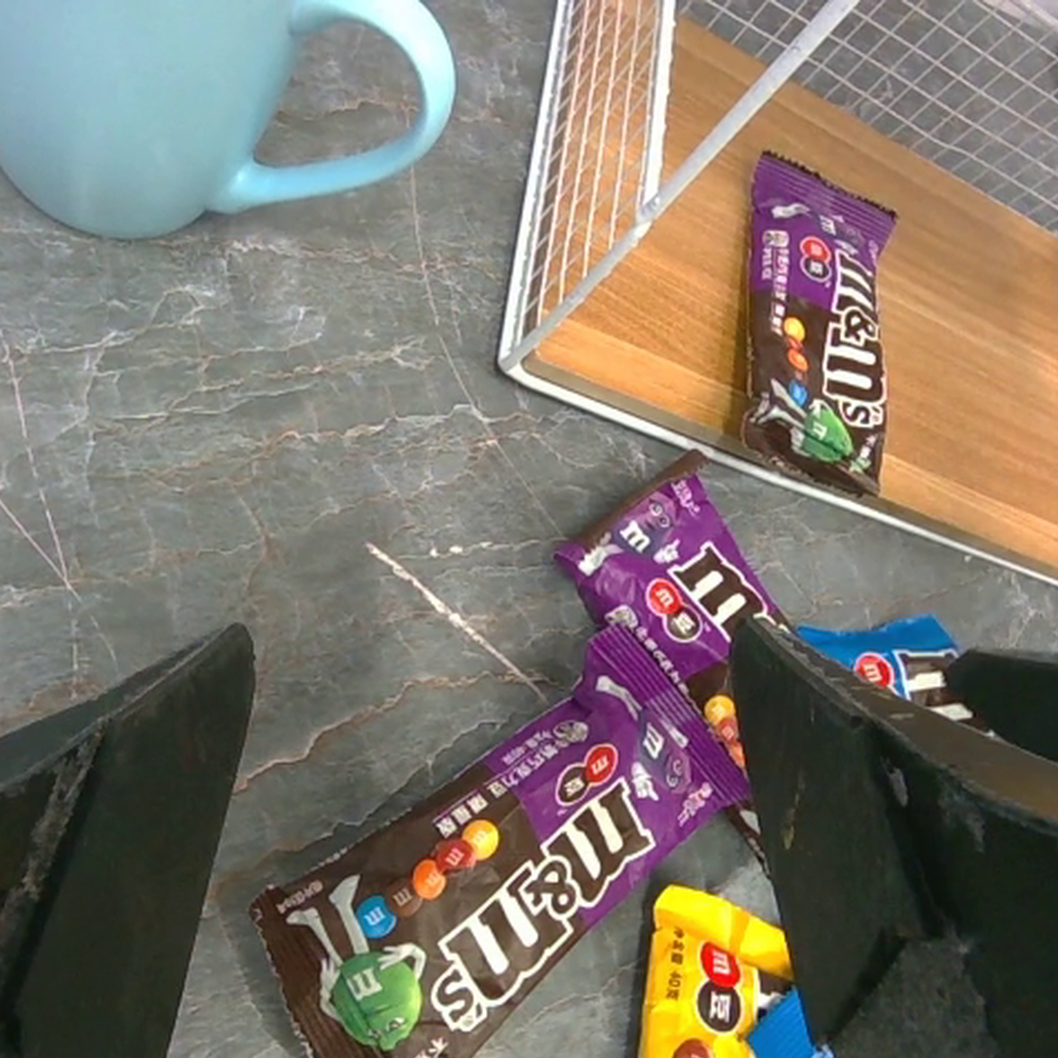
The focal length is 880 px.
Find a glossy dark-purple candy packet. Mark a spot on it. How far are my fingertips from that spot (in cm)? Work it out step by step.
Where the fingertips would meet: at (489, 645), depth ≈ 14.9 cm
Glossy dark-purple candy packet: at (510, 890), depth ≈ 21.2 cm
Forward = object depth − fingertip depth = 21.2 − 14.9 = 6.3 cm
Right of the fingertips ≈ 0.4 cm
Down from the fingertips ≈ 6.8 cm
Distance = √(forward² + right² + down²) = √(6.3² + 0.4² + 6.8²) = 9.3 cm
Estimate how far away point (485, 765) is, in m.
0.22
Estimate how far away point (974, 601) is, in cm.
34.3
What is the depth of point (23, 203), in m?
0.23
